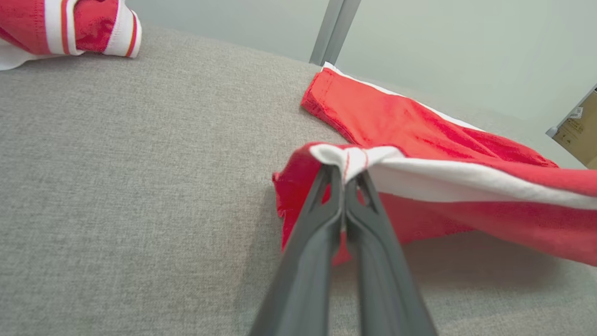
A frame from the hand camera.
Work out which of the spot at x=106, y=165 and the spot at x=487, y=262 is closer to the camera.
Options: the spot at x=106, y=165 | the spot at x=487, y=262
the spot at x=106, y=165
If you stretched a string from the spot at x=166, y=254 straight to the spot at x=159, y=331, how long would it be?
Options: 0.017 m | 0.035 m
0.035 m
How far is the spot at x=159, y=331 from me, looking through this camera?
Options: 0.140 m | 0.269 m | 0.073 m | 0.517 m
0.140 m
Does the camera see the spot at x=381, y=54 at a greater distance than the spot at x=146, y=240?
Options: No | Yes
Yes
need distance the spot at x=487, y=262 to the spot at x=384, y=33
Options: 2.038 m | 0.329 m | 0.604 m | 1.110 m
0.604 m
